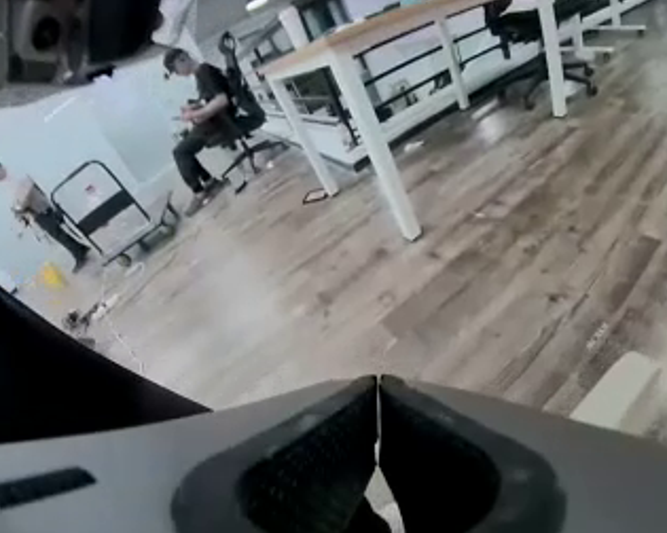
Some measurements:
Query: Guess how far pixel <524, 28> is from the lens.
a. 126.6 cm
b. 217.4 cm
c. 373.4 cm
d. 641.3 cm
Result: a
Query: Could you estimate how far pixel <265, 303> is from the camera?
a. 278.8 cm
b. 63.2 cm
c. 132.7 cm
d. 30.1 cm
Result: c
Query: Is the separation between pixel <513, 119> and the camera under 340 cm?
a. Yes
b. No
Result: a
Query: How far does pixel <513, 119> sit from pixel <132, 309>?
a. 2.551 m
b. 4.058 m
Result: a
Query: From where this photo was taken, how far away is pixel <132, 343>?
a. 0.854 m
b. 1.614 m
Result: b
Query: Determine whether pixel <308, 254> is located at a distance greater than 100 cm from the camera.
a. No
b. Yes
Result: b
